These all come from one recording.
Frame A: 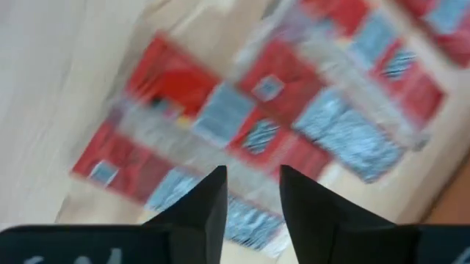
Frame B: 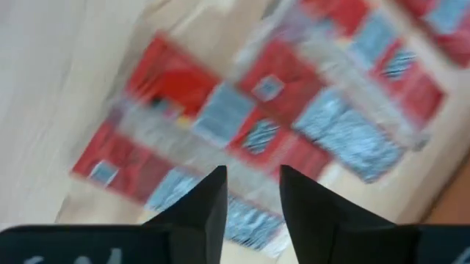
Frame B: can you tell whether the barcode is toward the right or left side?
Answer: left
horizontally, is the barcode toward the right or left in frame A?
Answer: left
